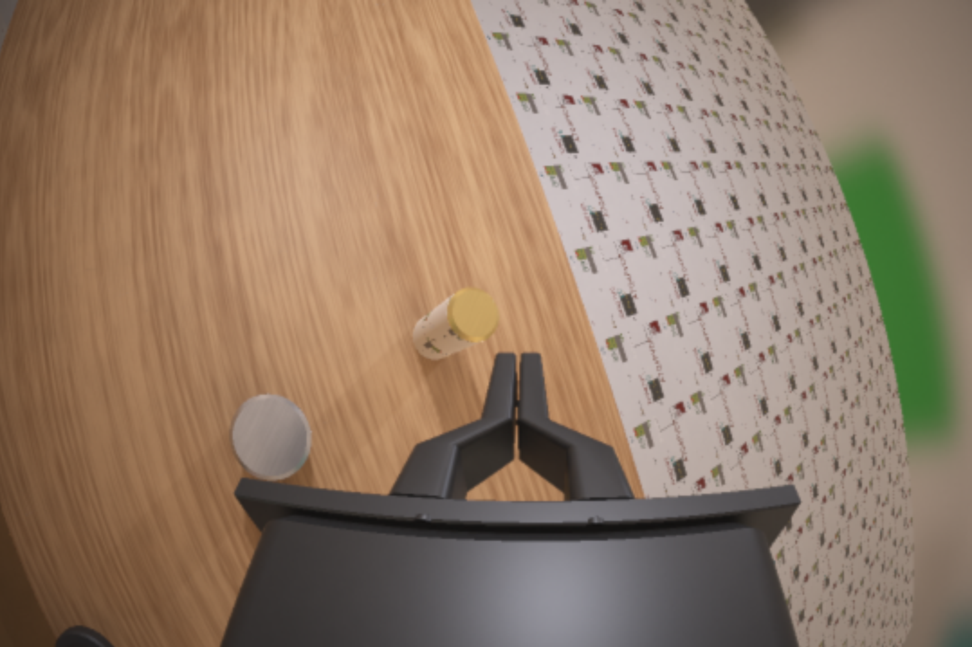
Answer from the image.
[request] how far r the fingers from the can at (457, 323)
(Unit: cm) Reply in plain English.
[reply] Around 28.9 centimeters, I'd say.
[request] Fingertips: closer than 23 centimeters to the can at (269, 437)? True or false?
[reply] False.
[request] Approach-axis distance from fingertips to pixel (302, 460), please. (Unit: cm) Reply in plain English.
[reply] Roughly 11.9 centimeters.
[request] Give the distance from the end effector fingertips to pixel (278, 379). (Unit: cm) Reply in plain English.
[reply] 41.1 centimeters away.
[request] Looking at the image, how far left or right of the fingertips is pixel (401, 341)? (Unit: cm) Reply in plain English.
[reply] That's 15.0 centimeters to the left.
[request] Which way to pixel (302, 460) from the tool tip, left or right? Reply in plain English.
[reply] I'd say left.
